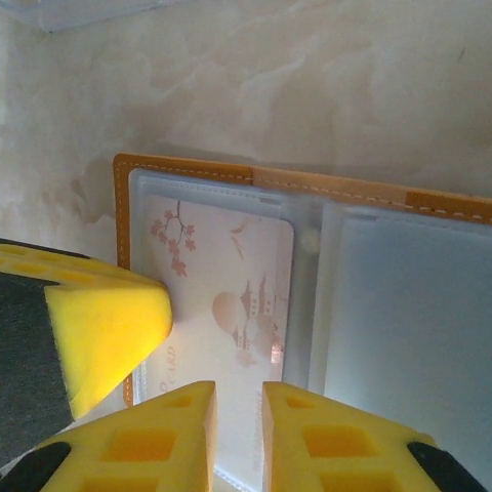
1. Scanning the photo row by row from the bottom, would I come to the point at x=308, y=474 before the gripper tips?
Yes
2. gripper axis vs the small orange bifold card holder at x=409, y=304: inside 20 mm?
No
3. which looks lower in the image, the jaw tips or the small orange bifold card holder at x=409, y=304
The jaw tips
